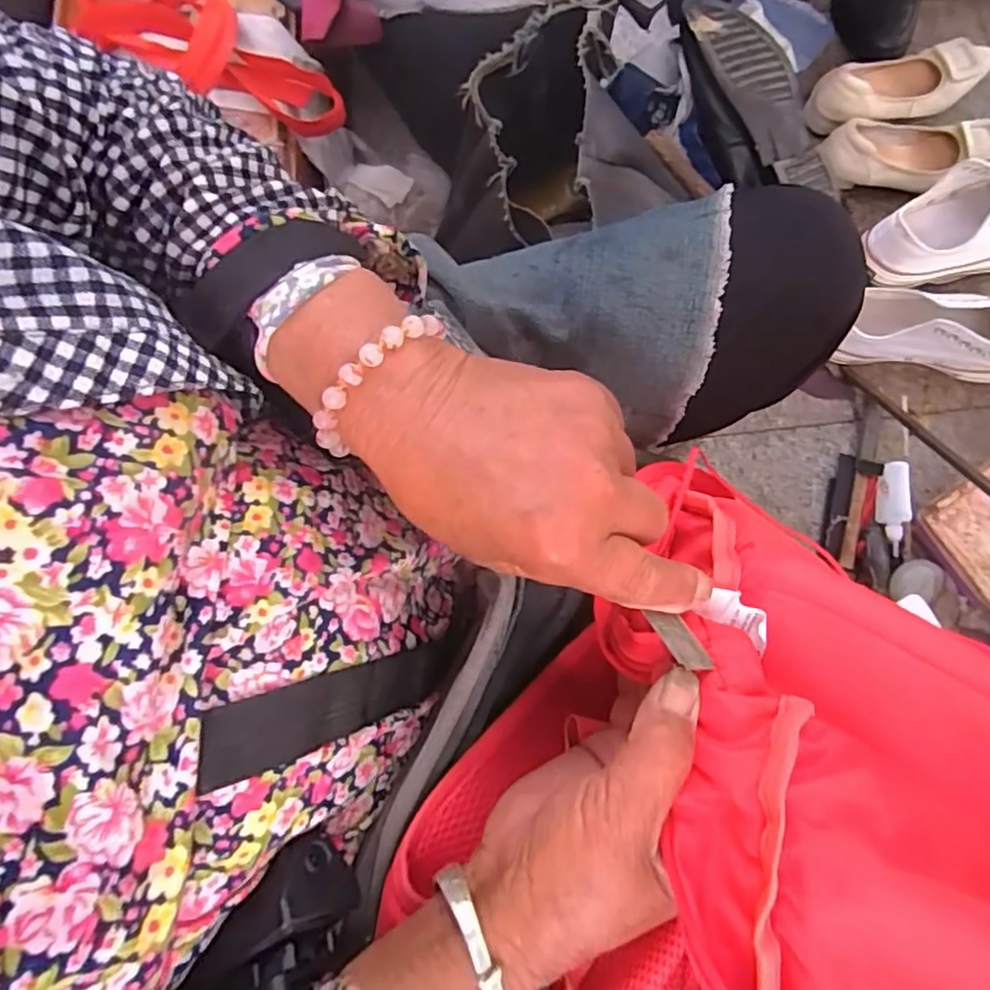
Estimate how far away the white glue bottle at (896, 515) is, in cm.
68.4
